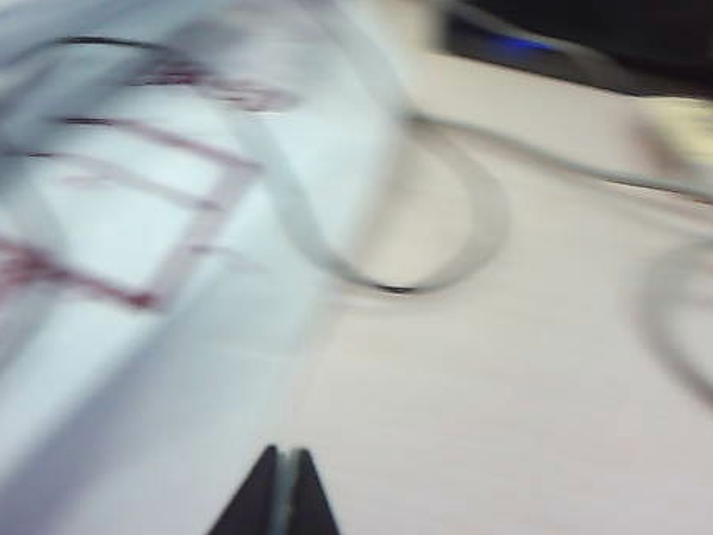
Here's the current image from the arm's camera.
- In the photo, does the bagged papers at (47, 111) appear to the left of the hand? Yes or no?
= yes
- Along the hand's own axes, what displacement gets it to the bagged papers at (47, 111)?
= left by 124 mm, then down by 44 mm, then forward by 213 mm
